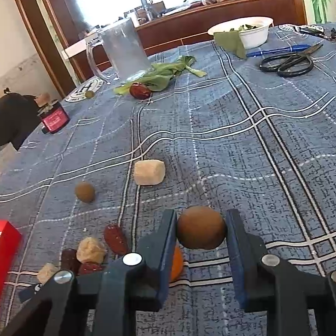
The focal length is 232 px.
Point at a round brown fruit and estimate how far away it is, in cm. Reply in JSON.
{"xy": [201, 228], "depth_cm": 11.2}
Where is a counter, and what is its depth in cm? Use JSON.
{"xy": [333, 152], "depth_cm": 18.6}
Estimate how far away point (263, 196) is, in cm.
17.6
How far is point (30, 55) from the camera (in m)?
1.232
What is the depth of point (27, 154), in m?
0.390
